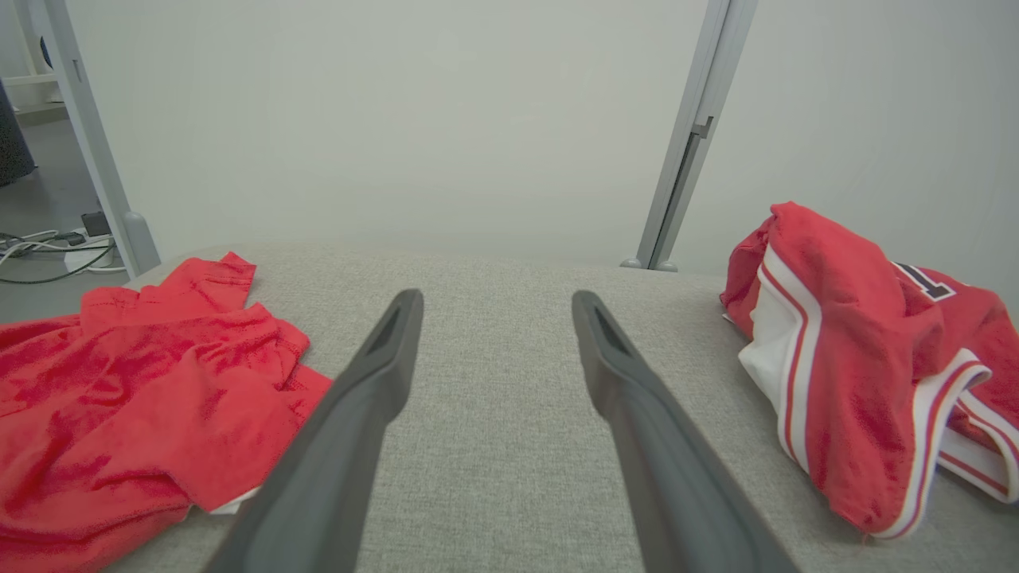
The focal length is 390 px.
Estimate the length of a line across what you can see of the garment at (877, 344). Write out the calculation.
Actual span ≈ 15.2 cm
Endpoints: (841, 226), (926, 500)
Span in pixels = √((926 − 841)² + (500 − 226)²) = 287 px
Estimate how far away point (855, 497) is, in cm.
17.4
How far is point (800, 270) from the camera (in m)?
0.235
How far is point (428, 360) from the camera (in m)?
0.268
